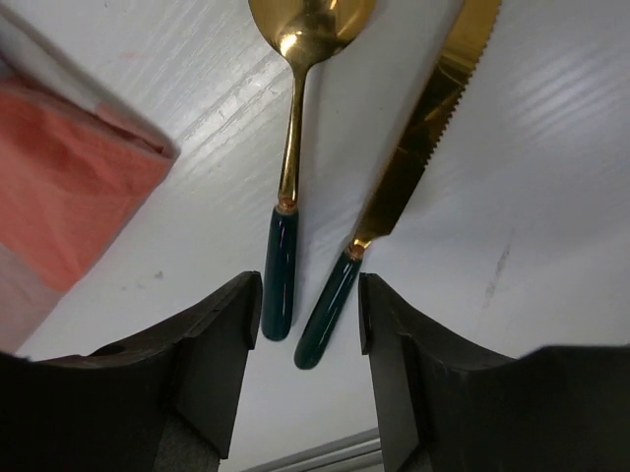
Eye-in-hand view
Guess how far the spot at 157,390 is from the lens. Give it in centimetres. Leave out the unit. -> 6.5
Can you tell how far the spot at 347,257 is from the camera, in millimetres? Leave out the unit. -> 168
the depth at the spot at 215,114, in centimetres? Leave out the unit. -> 14.8
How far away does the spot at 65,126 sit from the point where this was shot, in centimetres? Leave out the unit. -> 14.6
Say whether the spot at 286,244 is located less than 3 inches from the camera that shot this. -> no
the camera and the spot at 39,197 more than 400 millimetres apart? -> no
